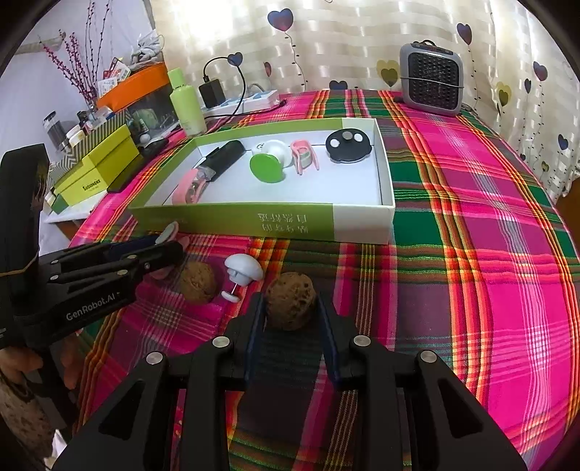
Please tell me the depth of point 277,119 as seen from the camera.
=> 33.8 cm
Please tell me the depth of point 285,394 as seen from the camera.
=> 9.8 cm
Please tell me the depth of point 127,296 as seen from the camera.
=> 9.5 cm
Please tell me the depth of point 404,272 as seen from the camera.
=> 12.7 cm
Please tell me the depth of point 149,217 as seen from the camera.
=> 18.6 cm
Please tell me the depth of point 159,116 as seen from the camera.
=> 49.5 cm
